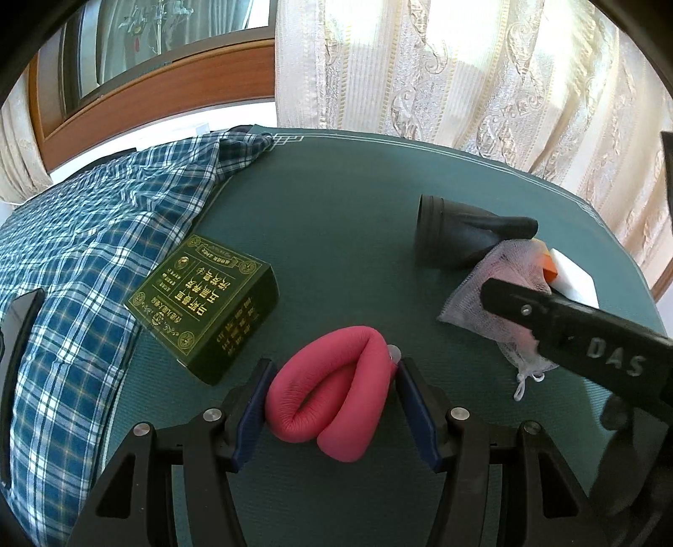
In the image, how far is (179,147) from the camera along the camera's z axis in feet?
0.834

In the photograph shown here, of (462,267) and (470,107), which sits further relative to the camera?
(470,107)

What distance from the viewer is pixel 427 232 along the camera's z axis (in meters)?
0.146

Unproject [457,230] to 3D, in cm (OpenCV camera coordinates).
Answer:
(7.2, -3.9, 14.1)

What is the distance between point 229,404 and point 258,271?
67mm

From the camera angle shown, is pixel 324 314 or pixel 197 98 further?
pixel 197 98

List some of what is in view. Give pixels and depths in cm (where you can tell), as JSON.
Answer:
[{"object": "folded pink-red soft tube", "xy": [332, 400], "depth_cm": 9.9}, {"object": "blue plaid cloth", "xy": [84, 253]}, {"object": "green table mat", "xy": [328, 219], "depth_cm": 21.2}]

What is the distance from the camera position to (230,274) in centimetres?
12.3

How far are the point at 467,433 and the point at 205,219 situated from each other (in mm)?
242

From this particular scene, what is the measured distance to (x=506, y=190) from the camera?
0.303m

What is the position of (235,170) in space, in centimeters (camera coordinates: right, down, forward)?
(-12.0, -14.7, 26.1)

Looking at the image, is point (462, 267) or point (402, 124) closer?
point (462, 267)

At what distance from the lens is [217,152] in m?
0.211

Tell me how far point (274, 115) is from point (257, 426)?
1.523ft

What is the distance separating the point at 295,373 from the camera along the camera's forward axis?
0.319ft

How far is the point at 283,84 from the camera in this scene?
12.20 inches

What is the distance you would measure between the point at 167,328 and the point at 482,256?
0.177 m

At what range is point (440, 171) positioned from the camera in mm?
306
